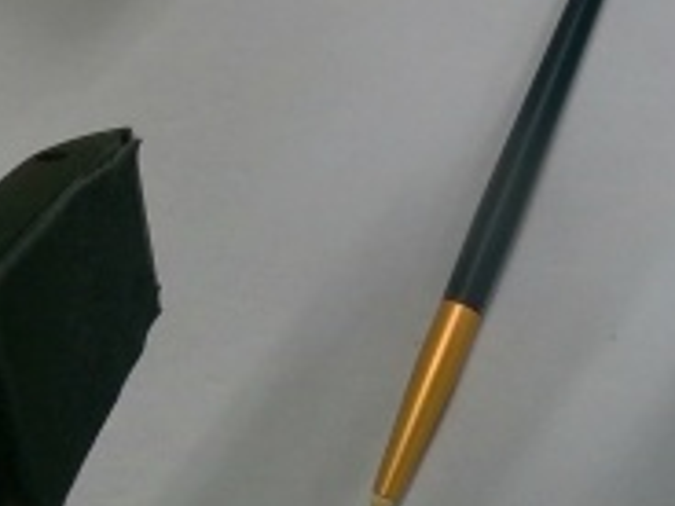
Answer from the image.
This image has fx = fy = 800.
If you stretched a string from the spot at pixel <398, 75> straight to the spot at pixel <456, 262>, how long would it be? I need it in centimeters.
4.0 centimetres
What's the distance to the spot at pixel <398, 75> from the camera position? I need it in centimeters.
15.7 centimetres
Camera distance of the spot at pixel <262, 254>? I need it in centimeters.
14.9 centimetres
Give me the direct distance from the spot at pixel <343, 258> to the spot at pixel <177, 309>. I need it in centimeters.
3.2 centimetres
